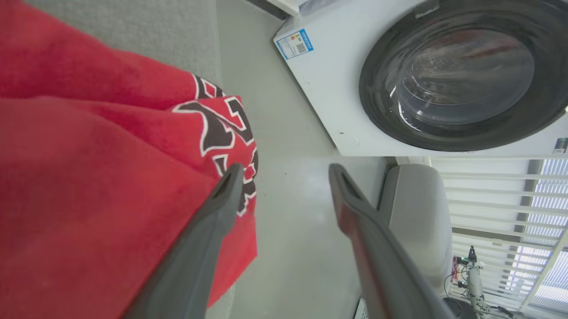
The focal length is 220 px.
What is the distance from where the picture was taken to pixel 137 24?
0.427ft

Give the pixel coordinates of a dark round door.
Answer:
[461, 75]

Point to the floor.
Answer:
(284,133)

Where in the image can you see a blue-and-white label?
[294, 43]

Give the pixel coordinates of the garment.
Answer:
(89, 177)

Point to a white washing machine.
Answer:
(337, 89)
